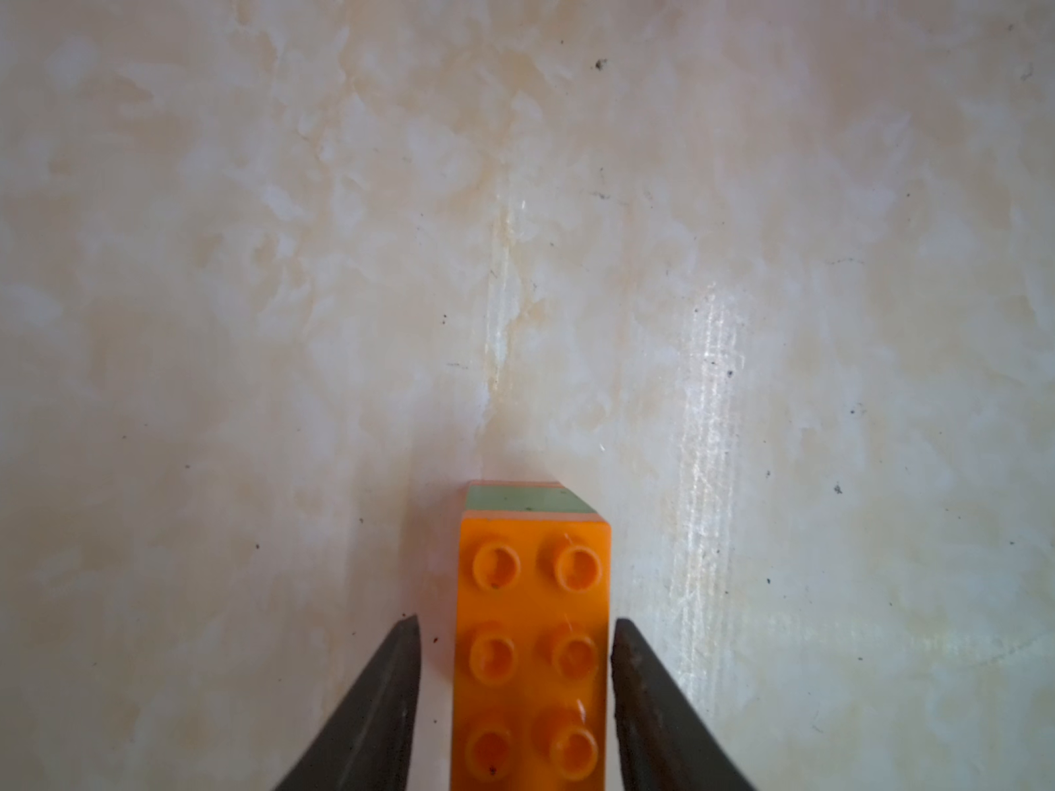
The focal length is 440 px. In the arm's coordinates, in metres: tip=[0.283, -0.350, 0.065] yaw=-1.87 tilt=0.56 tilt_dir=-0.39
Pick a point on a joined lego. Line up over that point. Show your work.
Joined lego: pixel (531, 651)
Where the gripper would land: (516, 637)
Offset right in the image ≈ 0.003 m
Offset up in the image ≈ 0.001 m
Image right, in the arm's axes = (cos(yaw), sin(yaw)) = (cos(-1.87), sin(-1.87)) = (-0.295, -0.956)
Image up, in the arm's axes = (-sin(yaw), cos(yaw)) = (0.956, -0.295)
Move = offset right × image right + offset up × image up = 0.003 × (-0.295, -0.956) + 0.001 × (0.956, -0.295) = (0.000, -0.003) m
Goal = tip + move = (0.283, -0.350) + (0.000, -0.003) = (0.283, -0.353) m
Distance to move = √(0.000² + (-0.003)²) = 0.003 m
Lined up before the move (within 0.02 m)? 0.003 < 0.02, so yes
